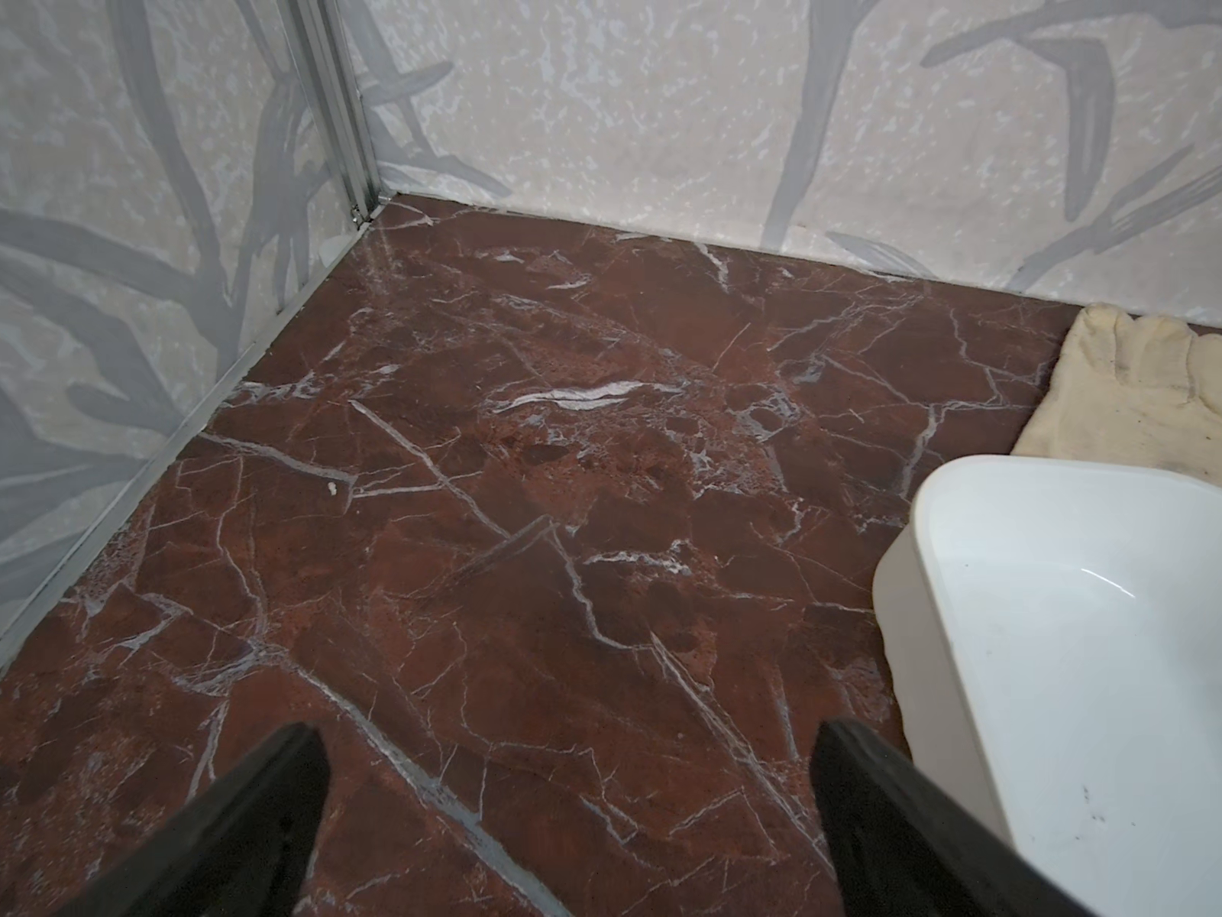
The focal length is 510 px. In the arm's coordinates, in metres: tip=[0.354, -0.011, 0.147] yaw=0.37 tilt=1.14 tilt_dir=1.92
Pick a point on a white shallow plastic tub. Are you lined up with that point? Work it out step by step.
White shallow plastic tub: at (1092, 597)
Where the gripper would land if lowered vertically: (556, 823)
Offset right in the image ~ 0.267 m
Offset up in the image ~ 0.086 m
Image right, in the arm's axes = (cos(yaw), sin(yaw)) = (cos(0.37), sin(0.37)) = (0.932, 0.362)
Image up, in the arm's axes = (-sin(yaw), cos(yaw)) = (-0.362, 0.932)
Move = offset right * image right + offset up * image up = 0.267 * (0.932, 0.362) + 0.086 * (-0.362, 0.932) = (0.218, 0.177) m
Target = tip + move = (0.354, -0.011) + (0.218, 0.177) = (0.572, 0.166) m
Length of the move = sqrt(0.218**2 + 0.177**2) = 0.281 m
Lined up (within 0.02 m)? 0.281 >= 0.02, so no
